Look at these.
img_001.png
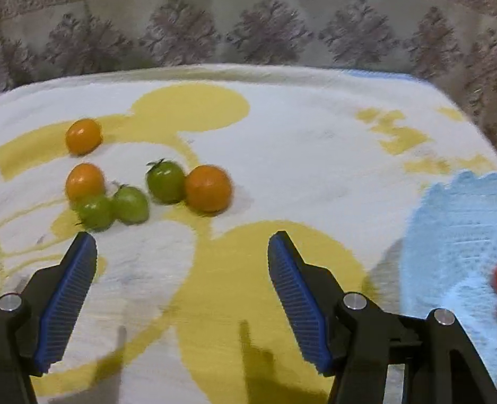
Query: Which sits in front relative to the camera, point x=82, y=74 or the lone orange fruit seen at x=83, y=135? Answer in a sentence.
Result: The nearer to the camera, of point x=82, y=74 and the lone orange fruit seen at x=83, y=135, is the lone orange fruit seen at x=83, y=135.
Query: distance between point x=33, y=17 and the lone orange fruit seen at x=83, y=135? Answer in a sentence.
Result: Measured in 3D, the distance from point x=33, y=17 to the lone orange fruit seen at x=83, y=135 is 347 millimetres.
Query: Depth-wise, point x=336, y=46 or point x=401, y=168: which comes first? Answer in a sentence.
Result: Between point x=336, y=46 and point x=401, y=168, the one that comes first in depth is point x=401, y=168.
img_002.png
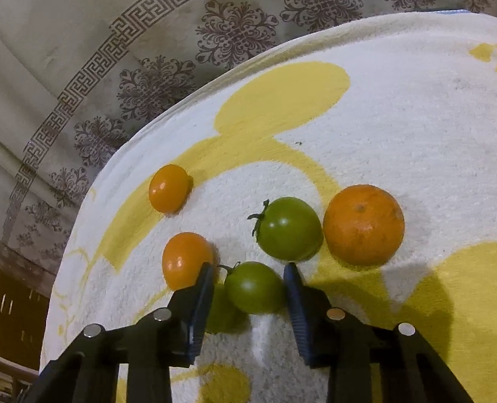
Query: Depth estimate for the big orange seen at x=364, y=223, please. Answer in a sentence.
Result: The big orange seen at x=364, y=223 has a depth from the camera of 91 millimetres.
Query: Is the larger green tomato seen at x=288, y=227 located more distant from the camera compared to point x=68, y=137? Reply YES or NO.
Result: NO
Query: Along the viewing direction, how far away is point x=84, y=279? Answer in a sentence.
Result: From the viewpoint of this photo, point x=84, y=279 is 237 millimetres away.
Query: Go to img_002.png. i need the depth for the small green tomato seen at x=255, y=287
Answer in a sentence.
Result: The z-distance from the camera to the small green tomato seen at x=255, y=287 is 110 millimetres.
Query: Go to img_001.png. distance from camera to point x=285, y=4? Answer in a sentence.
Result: The image puts point x=285, y=4 at a depth of 443 millimetres.
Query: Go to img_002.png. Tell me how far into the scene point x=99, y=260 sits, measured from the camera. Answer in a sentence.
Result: Seen from the camera, point x=99, y=260 lies at a depth of 229 millimetres.
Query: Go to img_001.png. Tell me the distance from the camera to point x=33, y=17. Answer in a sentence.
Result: The range from the camera to point x=33, y=17 is 418 millimetres.
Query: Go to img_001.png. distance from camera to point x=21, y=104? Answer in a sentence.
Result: Relative to the camera, point x=21, y=104 sits at a depth of 388 millimetres.
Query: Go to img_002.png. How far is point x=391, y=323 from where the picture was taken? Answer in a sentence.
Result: The z-distance from the camera to point x=391, y=323 is 85 millimetres.
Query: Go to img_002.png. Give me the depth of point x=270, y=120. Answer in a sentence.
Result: The range from the camera to point x=270, y=120 is 205 millimetres.
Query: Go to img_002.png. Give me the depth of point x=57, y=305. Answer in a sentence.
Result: The distance between the lens and point x=57, y=305 is 256 millimetres.
